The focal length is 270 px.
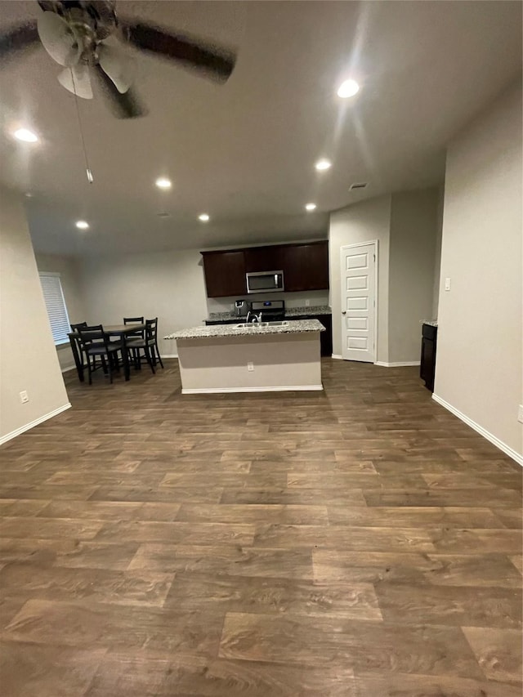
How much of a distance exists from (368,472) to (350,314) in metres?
3.28

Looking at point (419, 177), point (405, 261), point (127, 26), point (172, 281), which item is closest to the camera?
point (127, 26)

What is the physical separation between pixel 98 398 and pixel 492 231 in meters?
4.87

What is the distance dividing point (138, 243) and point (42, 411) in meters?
3.77

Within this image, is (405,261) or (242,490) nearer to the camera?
(242,490)

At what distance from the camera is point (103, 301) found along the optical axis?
20.7ft

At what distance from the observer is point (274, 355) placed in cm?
356

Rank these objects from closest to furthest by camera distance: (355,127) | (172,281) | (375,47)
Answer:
(375,47) → (355,127) → (172,281)

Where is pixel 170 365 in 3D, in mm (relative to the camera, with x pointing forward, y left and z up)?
(5582, 1907, -359)

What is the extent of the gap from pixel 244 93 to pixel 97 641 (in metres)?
3.02

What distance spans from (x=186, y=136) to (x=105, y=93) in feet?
2.80

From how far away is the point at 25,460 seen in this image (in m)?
2.40

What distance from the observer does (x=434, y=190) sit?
150 inches

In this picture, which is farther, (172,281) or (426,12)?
(172,281)

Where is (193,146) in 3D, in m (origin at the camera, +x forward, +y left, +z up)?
(2.40, 0.61, 1.81)

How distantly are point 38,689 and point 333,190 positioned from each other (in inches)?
184

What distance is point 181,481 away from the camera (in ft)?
6.54

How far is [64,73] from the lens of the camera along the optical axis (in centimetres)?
131

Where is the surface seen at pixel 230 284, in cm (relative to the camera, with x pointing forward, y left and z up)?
(568, 67, 136)

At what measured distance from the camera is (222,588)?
1245mm

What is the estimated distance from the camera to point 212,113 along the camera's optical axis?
1.96m

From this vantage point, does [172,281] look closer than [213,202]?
No

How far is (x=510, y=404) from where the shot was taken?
203 centimetres
